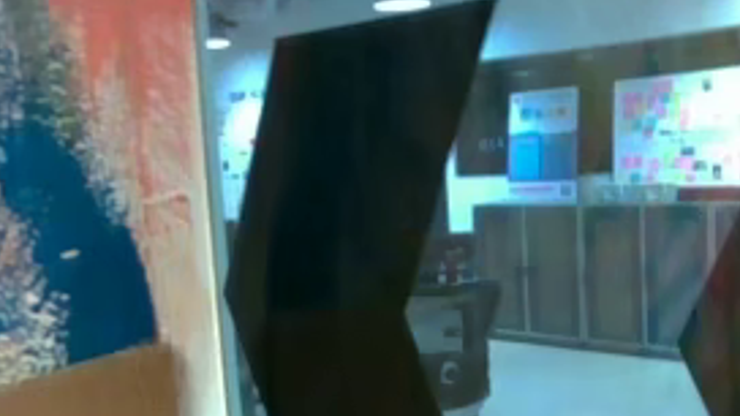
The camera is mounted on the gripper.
* **depth reading for pixel 227,270:** 31.3 inches
* **camera range to pixel 199,88:** 31.1 inches
* **depth to pixel 91,107:** 27.9 inches
* **dist pixel 578,183 to pixel 115,305:** 15.4 inches
* **estimated depth of pixel 115,305:** 28.5 inches
* **pixel 425,265 range from camera:** 25.2 inches
